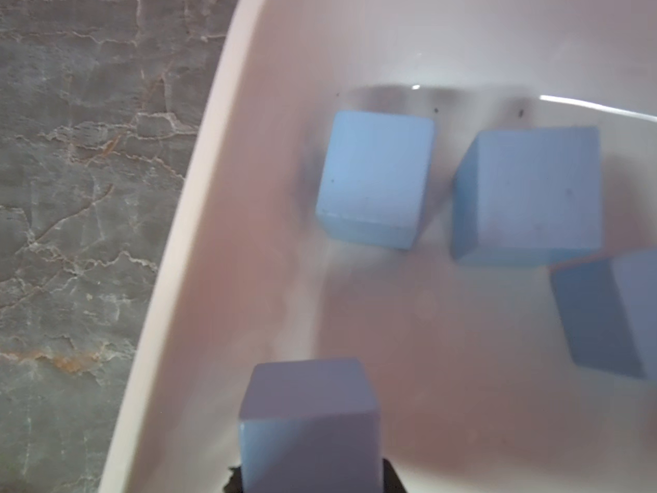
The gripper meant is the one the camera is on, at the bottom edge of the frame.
how much to move the arm left or right and up or down so it lines up with the blue block at 310,444
Reply in plain English.
Answer:
You point straight at the blue block at 310,444 after moving 0.000 metres left and 0.030 metres up.
Can you tell how far the blue block at 310,444 is from the camera? Reply in plain English.
Answer:
From where the picture was taken, the blue block at 310,444 is about 0.070 metres away.
